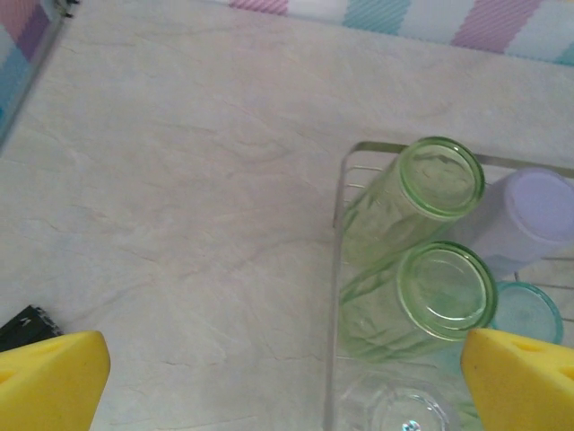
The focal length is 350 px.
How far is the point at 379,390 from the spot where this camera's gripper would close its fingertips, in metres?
0.179

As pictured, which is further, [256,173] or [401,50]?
[401,50]

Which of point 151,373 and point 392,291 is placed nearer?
point 392,291

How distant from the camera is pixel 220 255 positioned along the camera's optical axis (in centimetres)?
36.9

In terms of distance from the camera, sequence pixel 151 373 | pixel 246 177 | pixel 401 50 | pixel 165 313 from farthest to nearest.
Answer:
pixel 401 50, pixel 246 177, pixel 165 313, pixel 151 373

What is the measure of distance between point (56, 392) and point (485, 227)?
0.285 metres

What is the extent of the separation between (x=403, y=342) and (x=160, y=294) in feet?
0.760

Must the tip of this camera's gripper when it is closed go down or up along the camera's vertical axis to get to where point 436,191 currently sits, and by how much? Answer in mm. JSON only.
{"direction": "up", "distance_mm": 52}

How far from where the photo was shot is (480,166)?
244 mm

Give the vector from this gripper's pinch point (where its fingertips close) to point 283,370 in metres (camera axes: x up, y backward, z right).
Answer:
(-0.109, -0.238, 0.001)

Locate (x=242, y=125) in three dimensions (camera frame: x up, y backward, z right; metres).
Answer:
(0.114, -0.438, -0.049)

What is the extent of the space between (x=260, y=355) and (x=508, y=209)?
24.2 centimetres

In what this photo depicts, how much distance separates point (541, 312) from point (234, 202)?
11.51 inches

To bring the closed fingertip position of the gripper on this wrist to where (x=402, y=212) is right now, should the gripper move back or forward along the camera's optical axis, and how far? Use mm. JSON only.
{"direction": "forward", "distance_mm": 154}

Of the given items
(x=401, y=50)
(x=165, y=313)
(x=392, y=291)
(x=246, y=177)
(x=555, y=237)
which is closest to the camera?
(x=392, y=291)

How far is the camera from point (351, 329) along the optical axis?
291 mm

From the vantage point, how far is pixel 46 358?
2.88 inches

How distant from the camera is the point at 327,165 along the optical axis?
16.82 inches

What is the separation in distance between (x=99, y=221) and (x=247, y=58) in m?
0.289

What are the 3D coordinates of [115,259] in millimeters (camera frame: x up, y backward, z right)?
(-44, -356, -169)

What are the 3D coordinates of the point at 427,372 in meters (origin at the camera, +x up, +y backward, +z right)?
(-0.152, -0.342, 0.142)

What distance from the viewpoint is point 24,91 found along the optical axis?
46.5 cm

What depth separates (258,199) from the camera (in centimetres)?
39.9

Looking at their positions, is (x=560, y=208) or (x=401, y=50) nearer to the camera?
(x=560, y=208)

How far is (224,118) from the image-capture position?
44.0 cm

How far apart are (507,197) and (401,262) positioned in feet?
0.338

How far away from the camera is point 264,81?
470mm
